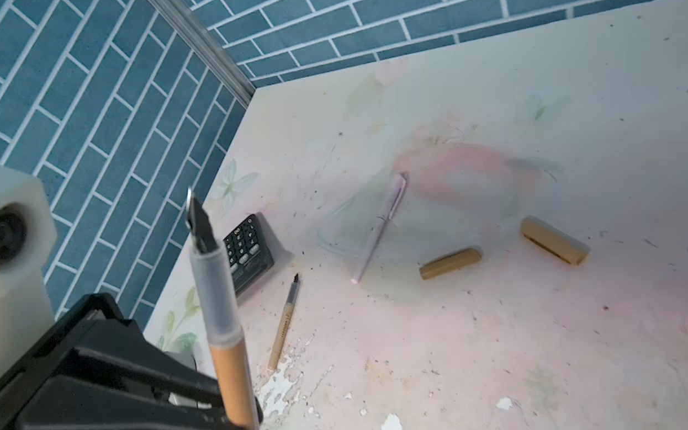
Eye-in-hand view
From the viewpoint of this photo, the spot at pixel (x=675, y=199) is 357 millimetres away.
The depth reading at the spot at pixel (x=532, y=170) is 427 millimetres.
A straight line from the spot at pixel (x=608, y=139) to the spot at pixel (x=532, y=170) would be 62 millimetres long.
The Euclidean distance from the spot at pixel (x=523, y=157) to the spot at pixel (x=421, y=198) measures 105 millimetres.
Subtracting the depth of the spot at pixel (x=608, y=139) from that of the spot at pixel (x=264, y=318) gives 83 millimetres.
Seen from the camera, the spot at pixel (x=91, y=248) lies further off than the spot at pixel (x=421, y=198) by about 112 millimetres.
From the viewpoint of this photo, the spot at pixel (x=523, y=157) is 439 millimetres away.
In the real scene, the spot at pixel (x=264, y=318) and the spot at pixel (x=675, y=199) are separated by 418 millimetres, point to point.
